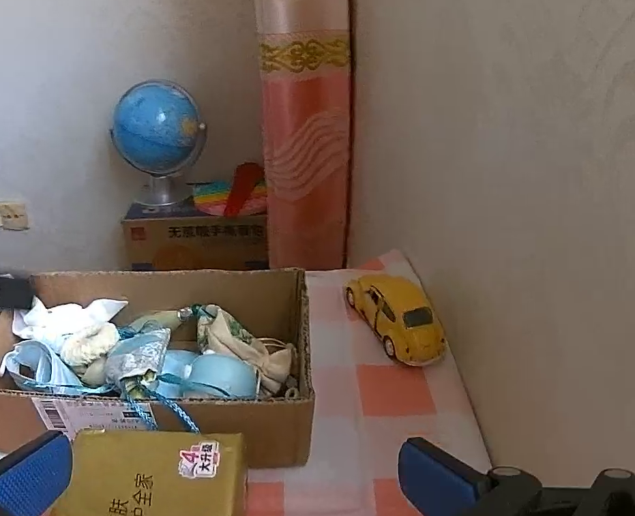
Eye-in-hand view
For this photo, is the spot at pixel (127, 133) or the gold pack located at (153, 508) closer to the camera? That's the gold pack located at (153, 508).
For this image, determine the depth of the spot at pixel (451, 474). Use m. It's 0.102 meters away.
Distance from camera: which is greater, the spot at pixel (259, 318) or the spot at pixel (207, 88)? the spot at pixel (207, 88)
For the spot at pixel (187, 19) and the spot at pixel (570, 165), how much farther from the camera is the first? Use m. The spot at pixel (187, 19) is 0.856 meters farther back.
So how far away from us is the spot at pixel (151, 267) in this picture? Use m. Roughly 1.120 meters from the viewpoint.
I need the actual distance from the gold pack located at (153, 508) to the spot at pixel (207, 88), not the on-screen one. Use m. 1.128 meters or so.
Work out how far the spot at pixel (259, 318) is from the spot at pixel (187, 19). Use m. Best guess: 0.971 meters.
